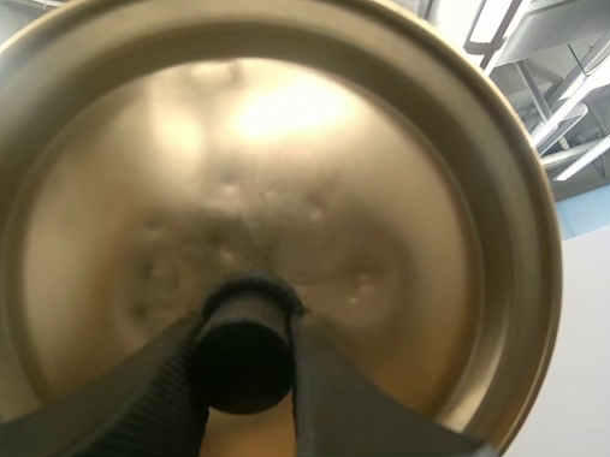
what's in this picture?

a round, dented, gold-coloured metal object fills most of the view, with a dark cylindrical part and dark gripper fingers in front of it and a ceiling with lights behind.

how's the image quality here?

a bit soft and blurry, with bright glare

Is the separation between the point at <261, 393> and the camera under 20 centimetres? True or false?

True.

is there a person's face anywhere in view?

no, there's no face in view.

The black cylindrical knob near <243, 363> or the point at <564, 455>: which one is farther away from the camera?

Farther: the point at <564, 455>

